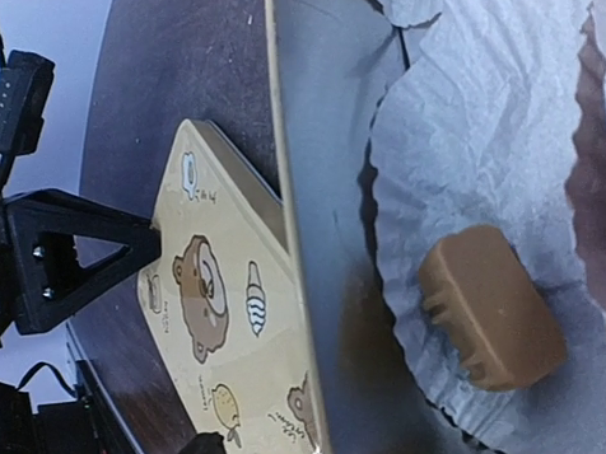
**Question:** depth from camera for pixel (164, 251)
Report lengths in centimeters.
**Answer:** 21.0

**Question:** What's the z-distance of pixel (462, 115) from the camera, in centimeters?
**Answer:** 8.7

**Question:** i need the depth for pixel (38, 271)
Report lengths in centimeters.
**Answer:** 18.6

